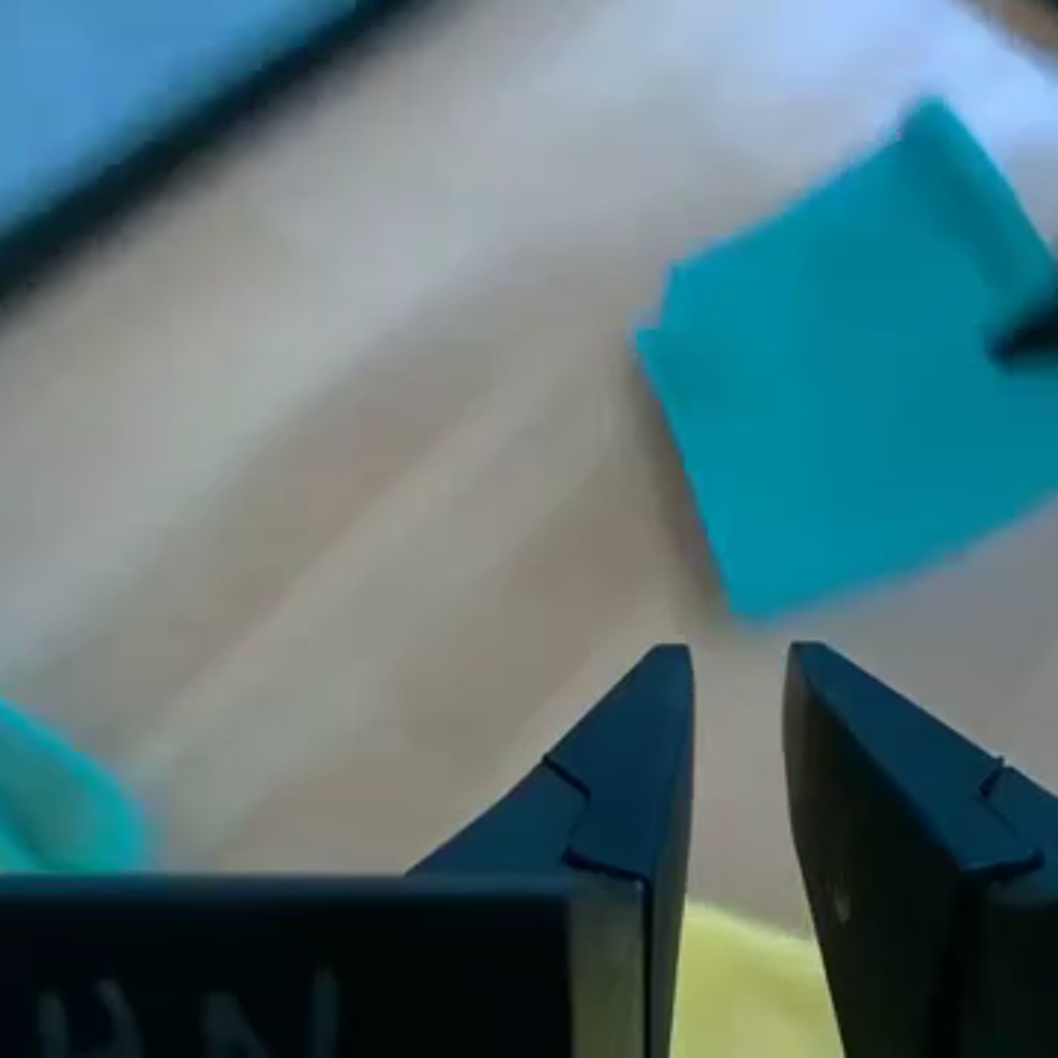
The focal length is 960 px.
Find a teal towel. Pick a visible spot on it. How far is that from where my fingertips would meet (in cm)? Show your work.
Where the fingertips would meet: pixel (735, 704), depth ≈ 11.0 cm
Teal towel: pixel (868, 445), depth ≈ 34.0 cm
Forward = object depth - fingertip depth = 34.0 - 11.0 = 23.0 cm
Right of the fingertips ≈ 6.9 cm
Down from the fingertips ≈ -5.2 cm
Total distance = √(forward² + right² + down²) = √(23.0² + 6.9² + (-5.2)²) = 24.6 cm
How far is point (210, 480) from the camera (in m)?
0.336
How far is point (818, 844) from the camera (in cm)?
8.8
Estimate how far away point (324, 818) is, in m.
0.305
